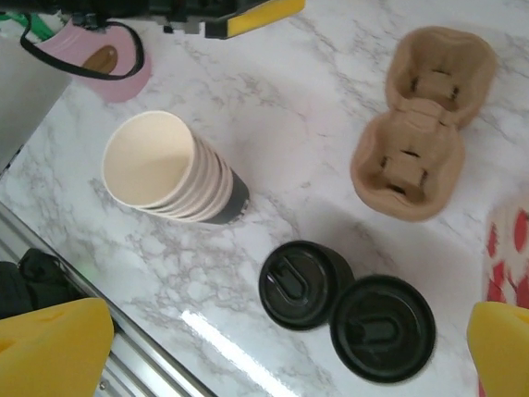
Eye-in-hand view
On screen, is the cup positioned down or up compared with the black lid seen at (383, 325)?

Up

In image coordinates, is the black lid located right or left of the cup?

Right

